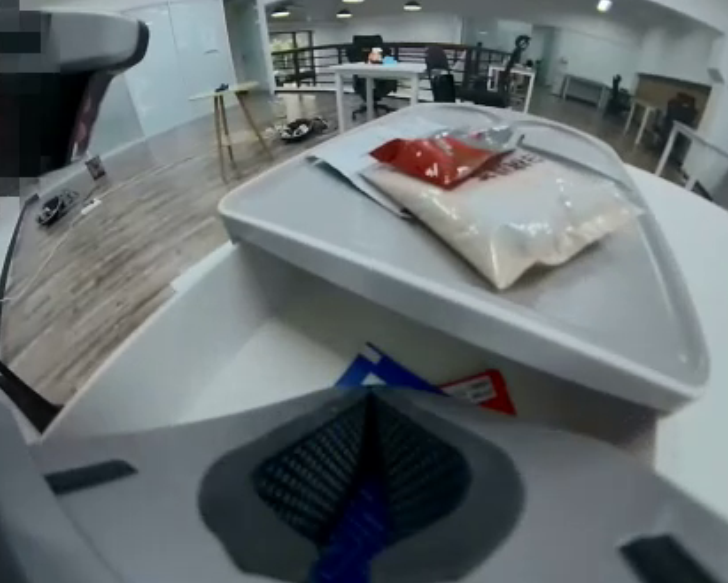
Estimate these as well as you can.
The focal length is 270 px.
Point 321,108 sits 3.34 m from the camera.
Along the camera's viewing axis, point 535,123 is 0.18 m out.
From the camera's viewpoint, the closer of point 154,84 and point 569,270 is point 569,270.
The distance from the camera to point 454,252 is 0.09 m.
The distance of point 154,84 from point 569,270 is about 5.82 m.
